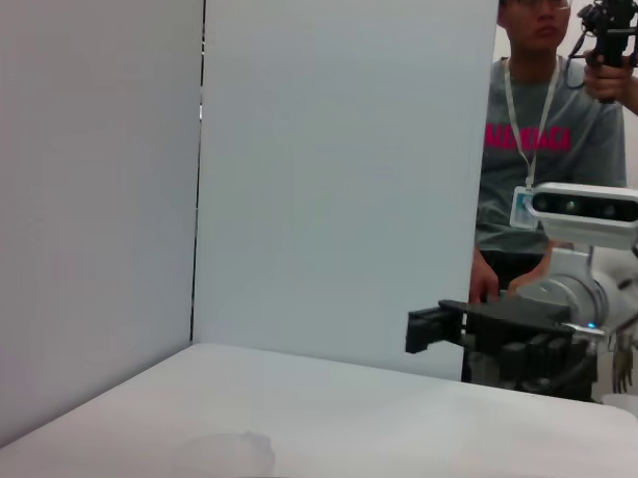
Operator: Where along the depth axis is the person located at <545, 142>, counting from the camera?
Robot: 1.356 meters
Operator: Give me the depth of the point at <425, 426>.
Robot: 0.688 meters
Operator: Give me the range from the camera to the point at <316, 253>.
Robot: 0.879 meters
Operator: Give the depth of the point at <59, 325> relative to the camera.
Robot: 0.652 meters
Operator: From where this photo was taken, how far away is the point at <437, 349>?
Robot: 0.851 meters
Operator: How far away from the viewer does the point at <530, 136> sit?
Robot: 1.364 meters
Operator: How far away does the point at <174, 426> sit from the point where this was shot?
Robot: 0.650 meters
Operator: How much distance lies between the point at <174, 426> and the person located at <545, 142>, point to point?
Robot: 1.023 meters
